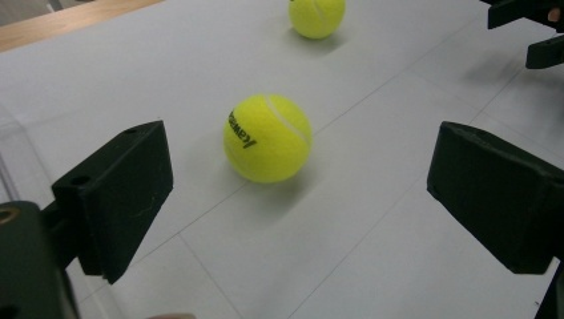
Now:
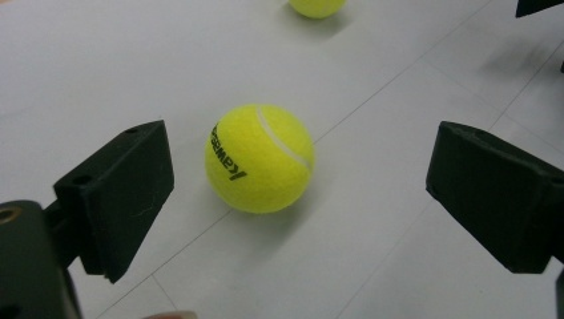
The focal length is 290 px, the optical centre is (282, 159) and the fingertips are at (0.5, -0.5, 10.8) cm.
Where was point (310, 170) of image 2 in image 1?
[308, 145]
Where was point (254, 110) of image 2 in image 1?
[263, 96]
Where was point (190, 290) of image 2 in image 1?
[210, 245]
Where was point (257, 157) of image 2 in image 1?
[265, 128]
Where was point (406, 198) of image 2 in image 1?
[395, 179]
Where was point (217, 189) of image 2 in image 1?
[233, 160]
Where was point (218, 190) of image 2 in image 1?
[234, 161]
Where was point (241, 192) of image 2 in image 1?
[252, 158]
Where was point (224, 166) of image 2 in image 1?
[239, 138]
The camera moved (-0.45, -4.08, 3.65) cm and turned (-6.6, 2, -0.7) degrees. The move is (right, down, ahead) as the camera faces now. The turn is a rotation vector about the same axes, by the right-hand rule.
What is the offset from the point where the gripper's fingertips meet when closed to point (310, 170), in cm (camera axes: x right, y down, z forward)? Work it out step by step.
In image 1: (308, 145)
Lens distortion: small
Without the rotation = (308, 145) rotated by (6.6, -2, 0.7) degrees = (298, 112)
Parallax in y = 112 - 170 = -58 px
Pixels from centre = 112 - 159 = -47 px
Depth = (focal length * move down - pixels from centre * move ahead) / parallax = (290 * (-4.08) - (-47) * 3.65) / (-58) = (-1183.2 - (-171.55)) / (-58) = -1011.65 / (-58) = 17.4 cm
Right of the camera = (x - centre x) * depth / focal length = (310 - 282) * 17.4 / 290 = 1.7 cm
Down from the camera = (y - centre y) * depth / focal length = (170 - 159) * 17.4 / 290 = 0.7 cm
From the fingertips = (right, down, depth) - fingertips = (1.7, 0.7, 17.4) - (0.5, -0.5, 10.8) = (1.2, 1.2, 6.6) cm
Between the fingers? no
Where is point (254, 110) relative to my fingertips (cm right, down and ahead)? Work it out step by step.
In image 1: (263, 96)
Lens distortion: small
Without the rotation = (263, 96) rotated by (6.6, -2, 0.7) degrees = (253, 59)
Parallax in y = 59 - 110 = -51 px
Pixels from centre = 59 - 159 = -100 px
Depth = (focal length * move down - pixels from centre * move ahead) / parallax = (290 * (-4.08) - (-100) * 3.65) / (-51) = (-1183.2 - (-365)) / (-51) = -818.2 / (-51) = 16.0 cm
Right of the camera = (x - centre x) * depth / focal length = (254 - 282) * 16.0 / 290 = -1.5 cm
Down from the camera = (y - centre y) * depth / focal length = (110 - 159) * 16.0 / 290 = -2.7 cm
From the fingertips = (right, down, depth) - fingertips = (-1.5, -2.7, 16.0) - (0.5, -0.5, 10.8) = (-2.0, -2.2, 5.2) cm
Between the fingers? no
